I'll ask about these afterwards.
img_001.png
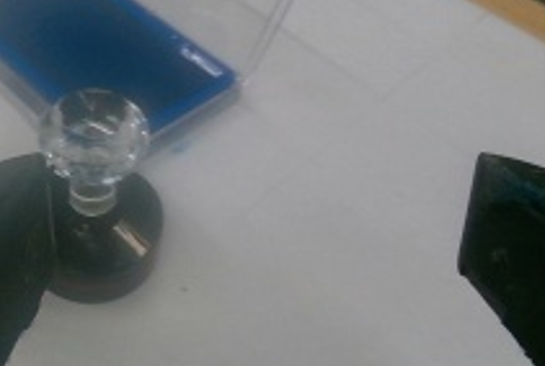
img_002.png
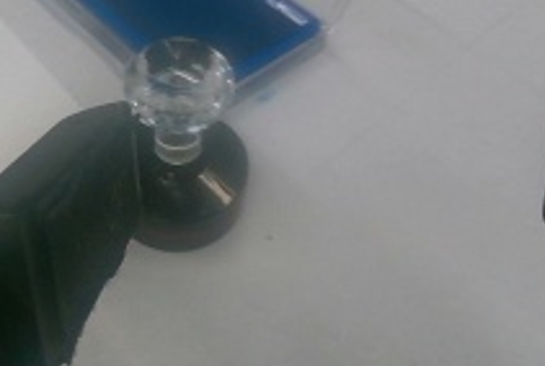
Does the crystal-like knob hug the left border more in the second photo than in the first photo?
no
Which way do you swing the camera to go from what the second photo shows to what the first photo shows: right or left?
right
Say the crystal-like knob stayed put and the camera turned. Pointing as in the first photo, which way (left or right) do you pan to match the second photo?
left
